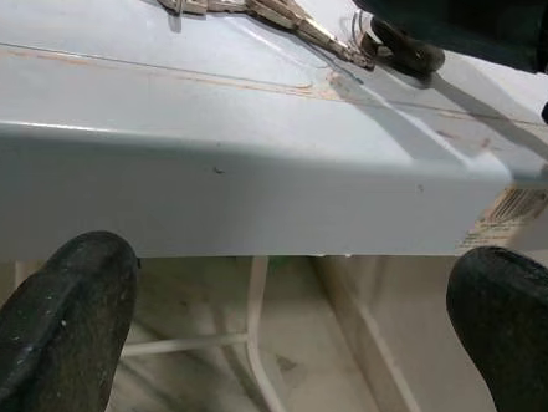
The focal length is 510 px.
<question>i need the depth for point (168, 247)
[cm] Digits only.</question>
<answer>14.0</answer>
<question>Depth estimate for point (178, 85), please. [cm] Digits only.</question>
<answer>13.8</answer>
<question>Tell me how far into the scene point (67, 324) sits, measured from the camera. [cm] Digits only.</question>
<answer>6.6</answer>
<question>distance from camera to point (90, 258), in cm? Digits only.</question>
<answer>8.3</answer>
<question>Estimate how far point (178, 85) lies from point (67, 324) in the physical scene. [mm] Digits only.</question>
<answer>87</answer>
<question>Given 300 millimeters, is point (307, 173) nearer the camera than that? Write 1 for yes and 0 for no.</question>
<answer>1</answer>
